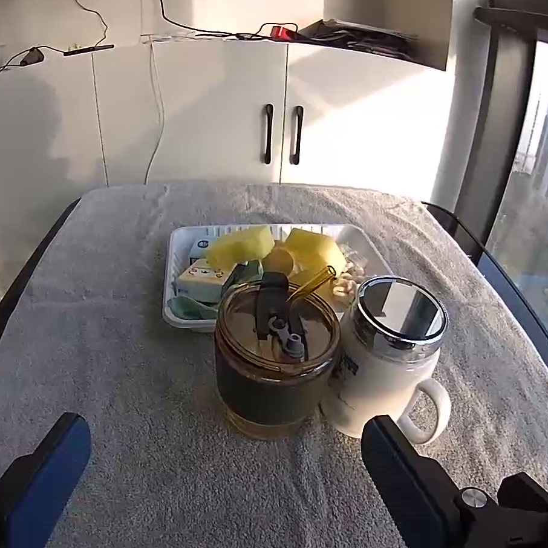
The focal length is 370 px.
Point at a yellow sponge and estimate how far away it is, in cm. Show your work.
Position in the image: (242, 246)
Edges: (206, 258), (272, 237)
Apparent size = √((272 - 206)² + (258 - 237)²) = 69 px
Real size ≈ 7.7 cm
Depth = focal length · real size / apparent size = 370 · 7.7 / 69 = 41.3 cm
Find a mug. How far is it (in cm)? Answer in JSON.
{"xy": [393, 328], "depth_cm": 23.1}
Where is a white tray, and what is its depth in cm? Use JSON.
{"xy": [346, 235], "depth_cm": 50.8}
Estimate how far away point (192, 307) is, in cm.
37.1
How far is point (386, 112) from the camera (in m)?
0.642
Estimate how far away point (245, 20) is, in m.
0.804
